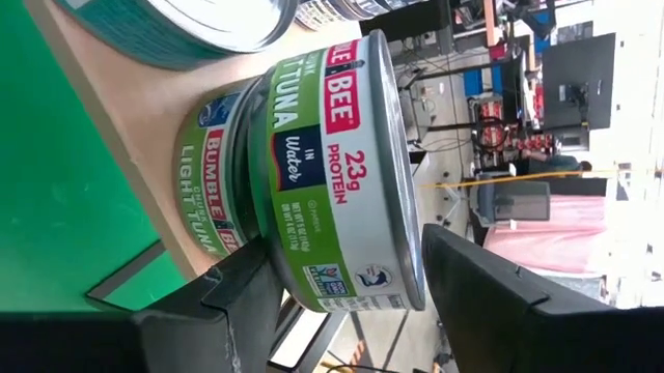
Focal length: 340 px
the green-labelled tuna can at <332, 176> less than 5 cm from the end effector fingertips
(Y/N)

Y

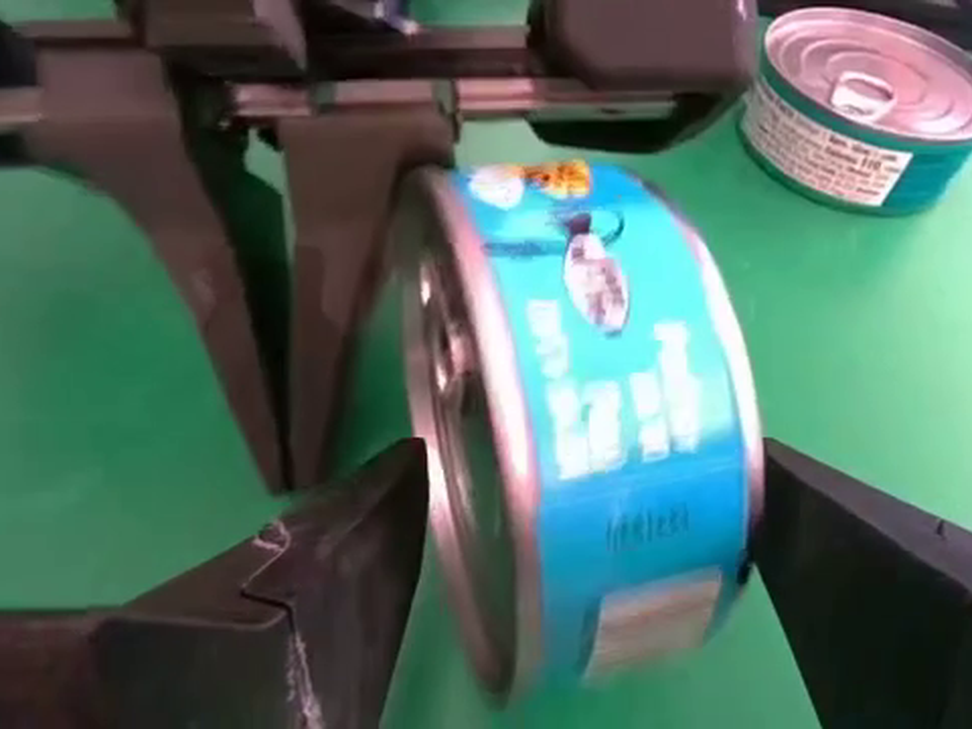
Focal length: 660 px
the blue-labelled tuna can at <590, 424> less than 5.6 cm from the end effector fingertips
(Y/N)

Y

